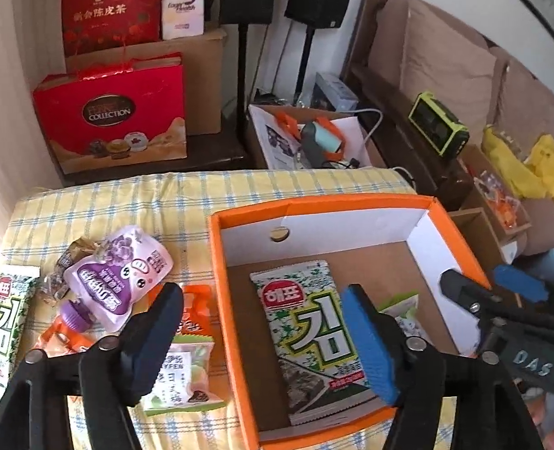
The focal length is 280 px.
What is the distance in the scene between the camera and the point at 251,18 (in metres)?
0.567

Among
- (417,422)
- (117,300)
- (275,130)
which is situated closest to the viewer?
(417,422)

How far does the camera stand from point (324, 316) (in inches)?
9.46

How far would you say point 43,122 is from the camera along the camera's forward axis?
40.1 cm

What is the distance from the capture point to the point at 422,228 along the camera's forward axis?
0.302m

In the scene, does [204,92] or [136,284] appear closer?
[136,284]

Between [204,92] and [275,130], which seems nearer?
[204,92]

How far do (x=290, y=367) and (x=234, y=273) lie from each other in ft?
0.347

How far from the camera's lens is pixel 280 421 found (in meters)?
0.184

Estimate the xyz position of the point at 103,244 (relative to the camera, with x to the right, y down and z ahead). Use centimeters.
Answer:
(-17.2, 2.1, 23.9)

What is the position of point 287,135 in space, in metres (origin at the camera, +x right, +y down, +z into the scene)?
(0.030, -0.243, 0.736)

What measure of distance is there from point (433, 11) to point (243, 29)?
683 millimetres

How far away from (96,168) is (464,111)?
3.868ft

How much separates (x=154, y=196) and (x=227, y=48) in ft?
2.371

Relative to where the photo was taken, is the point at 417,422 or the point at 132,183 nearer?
the point at 417,422

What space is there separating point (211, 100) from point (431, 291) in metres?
0.607

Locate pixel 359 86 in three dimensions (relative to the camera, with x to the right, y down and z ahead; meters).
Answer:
(0.301, -0.488, 0.877)

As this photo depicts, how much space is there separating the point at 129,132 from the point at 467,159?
1.032 metres

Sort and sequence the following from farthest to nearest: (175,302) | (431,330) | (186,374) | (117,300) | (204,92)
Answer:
(204,92), (431,330), (117,300), (186,374), (175,302)

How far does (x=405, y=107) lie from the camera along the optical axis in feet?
2.219

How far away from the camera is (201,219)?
0.304 metres

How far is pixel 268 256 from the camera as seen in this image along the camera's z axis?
277 millimetres

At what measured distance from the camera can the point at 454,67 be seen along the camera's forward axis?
71.2cm
